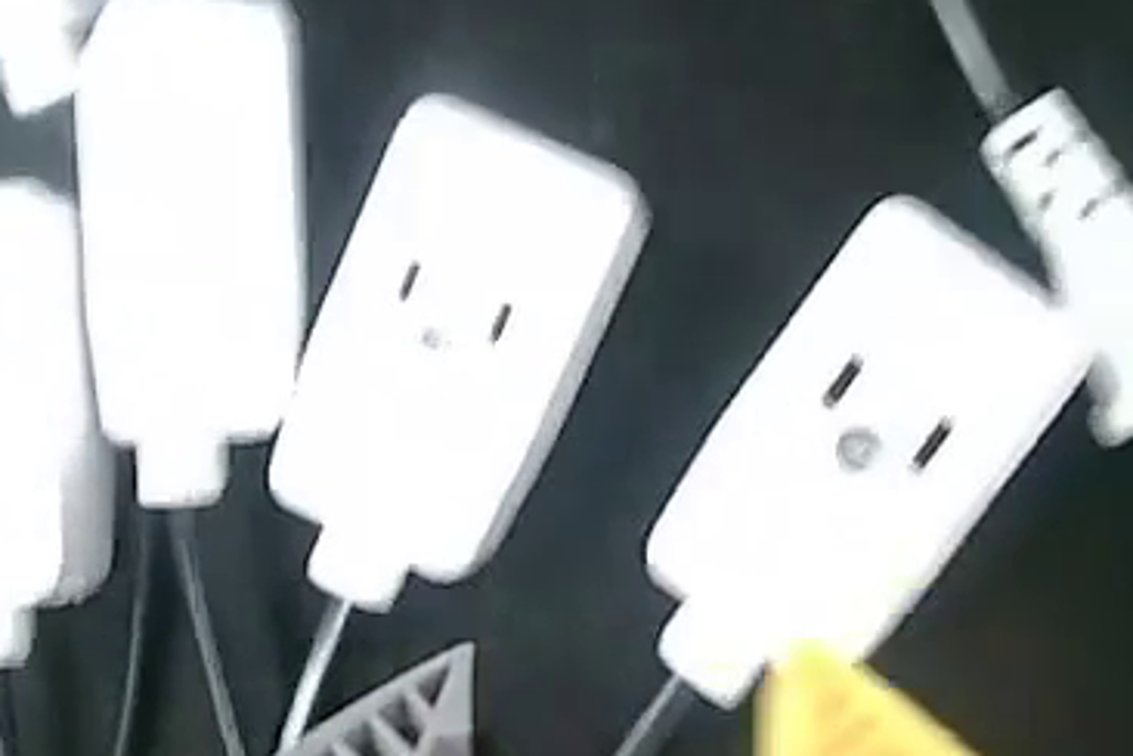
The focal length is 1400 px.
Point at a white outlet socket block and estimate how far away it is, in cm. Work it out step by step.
Pixel: (190, 116)
Opposite edges: (84, 247), (301, 240)
Size in pixels = sqrt((301 - 84)^2 + (247 - 240)^2) = 217 px
True size ≈ 2.6 cm
Distance = focal length * true size / size in pixels = 1400 * 2.6 / 217 = 16.8 cm
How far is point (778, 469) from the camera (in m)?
0.16
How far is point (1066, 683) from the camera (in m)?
0.17
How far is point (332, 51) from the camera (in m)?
0.18
